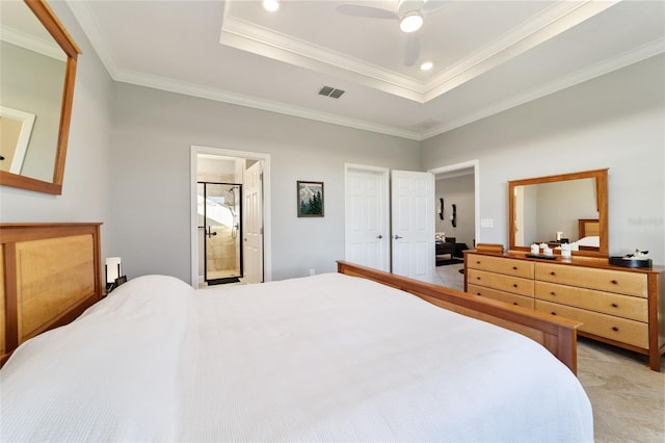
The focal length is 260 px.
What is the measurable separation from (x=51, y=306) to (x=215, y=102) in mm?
2763

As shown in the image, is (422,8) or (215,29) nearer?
(422,8)

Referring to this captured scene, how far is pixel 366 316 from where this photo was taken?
1396 mm

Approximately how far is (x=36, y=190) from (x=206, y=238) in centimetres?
440

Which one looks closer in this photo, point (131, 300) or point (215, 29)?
point (131, 300)

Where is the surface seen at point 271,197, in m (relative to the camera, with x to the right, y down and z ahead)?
(-0.82, -0.33, 3.59)

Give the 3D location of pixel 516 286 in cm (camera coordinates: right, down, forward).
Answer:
(210, 74, 301)

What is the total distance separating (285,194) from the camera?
12.1 ft

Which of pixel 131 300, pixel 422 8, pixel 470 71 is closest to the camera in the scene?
pixel 131 300

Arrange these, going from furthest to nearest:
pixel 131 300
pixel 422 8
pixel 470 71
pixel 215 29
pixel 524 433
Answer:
pixel 470 71
pixel 215 29
pixel 422 8
pixel 131 300
pixel 524 433

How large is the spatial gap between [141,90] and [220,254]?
3.64 meters

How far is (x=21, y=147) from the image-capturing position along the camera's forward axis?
113cm

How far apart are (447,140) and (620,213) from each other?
237 cm

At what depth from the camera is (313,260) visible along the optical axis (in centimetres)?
384

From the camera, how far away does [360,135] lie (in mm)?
4266

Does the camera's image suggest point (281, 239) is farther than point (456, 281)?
No

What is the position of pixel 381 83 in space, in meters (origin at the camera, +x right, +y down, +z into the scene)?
(0.59, -1.65, 3.16)

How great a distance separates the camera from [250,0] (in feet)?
6.98

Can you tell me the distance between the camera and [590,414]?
3.25 feet

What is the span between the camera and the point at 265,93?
326 centimetres

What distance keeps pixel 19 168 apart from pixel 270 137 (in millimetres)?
2648

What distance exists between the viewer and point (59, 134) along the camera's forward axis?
4.86 ft

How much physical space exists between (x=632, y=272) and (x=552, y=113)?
1.91 metres
